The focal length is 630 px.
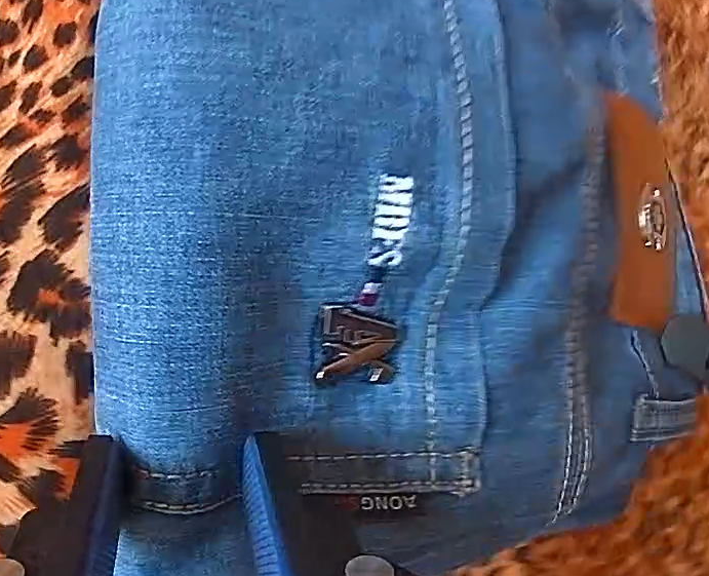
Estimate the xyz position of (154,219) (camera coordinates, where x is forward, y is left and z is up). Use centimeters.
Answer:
(11.5, 3.7, 1.3)

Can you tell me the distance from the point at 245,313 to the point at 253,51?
2.12 inches

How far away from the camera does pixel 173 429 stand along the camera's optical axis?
0.116m

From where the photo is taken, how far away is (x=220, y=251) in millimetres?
119

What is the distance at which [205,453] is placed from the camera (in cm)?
11.8

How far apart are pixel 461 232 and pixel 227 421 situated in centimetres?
7.0

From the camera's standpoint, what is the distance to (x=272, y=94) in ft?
0.408

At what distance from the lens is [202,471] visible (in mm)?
118

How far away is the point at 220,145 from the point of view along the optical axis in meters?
0.119

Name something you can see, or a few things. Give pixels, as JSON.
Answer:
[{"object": "pants", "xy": [305, 164]}]

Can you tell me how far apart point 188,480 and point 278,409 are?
0.023 metres

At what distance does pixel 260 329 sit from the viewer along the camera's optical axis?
0.125 metres

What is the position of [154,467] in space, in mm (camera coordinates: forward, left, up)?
(115, 38, -35)

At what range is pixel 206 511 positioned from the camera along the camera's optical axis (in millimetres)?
120

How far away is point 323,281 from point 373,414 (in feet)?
0.104
